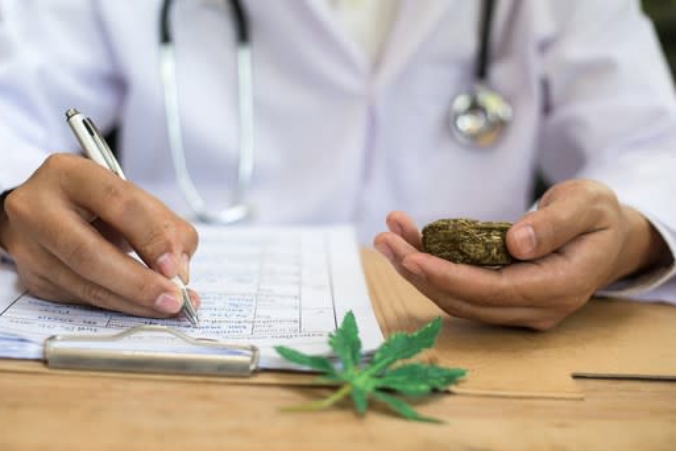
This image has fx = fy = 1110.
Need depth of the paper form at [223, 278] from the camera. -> roughly 63.1 cm
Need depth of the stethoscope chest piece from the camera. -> roughly 84.7 cm
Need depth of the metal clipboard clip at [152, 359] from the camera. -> roughly 51.6 cm
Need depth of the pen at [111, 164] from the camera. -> roughly 57.3 cm
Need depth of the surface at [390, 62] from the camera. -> roughly 83.9 cm
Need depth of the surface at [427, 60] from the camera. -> roughly 84.8 cm
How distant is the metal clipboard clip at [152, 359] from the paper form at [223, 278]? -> roughly 12.3 cm
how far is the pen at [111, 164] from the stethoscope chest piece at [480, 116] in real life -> roughly 36.7 cm
